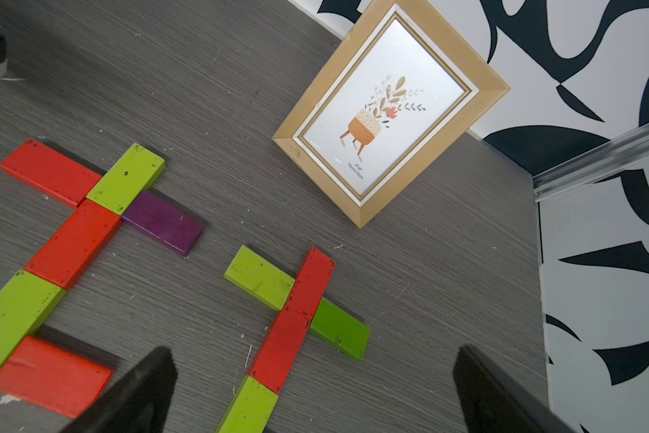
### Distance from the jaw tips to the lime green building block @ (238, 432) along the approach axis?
5.7 cm

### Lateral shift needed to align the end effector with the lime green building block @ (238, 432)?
left: 6.1 cm

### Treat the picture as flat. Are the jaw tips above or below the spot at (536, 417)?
above

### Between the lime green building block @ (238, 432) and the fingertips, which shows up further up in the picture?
the fingertips

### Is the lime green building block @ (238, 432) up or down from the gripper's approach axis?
down

